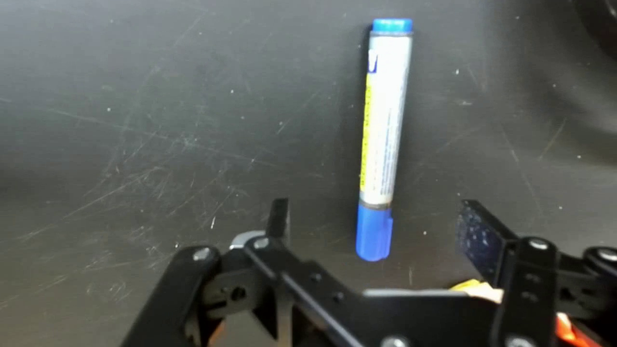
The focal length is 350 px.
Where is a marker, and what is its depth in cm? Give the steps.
Position in the image: (383, 121)
Opposite edges: (362, 138), (400, 141)
Size in pixels = sqrt((400 - 362)^2 + (141 - 138)^2) = 38 px
True size ≈ 1.9 cm
Distance from the camera = focal length * true size / size in pixels = 350 * 1.9 / 38 = 17.5 cm
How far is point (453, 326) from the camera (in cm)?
8.5
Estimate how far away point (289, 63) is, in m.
0.171
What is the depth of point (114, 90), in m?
0.178
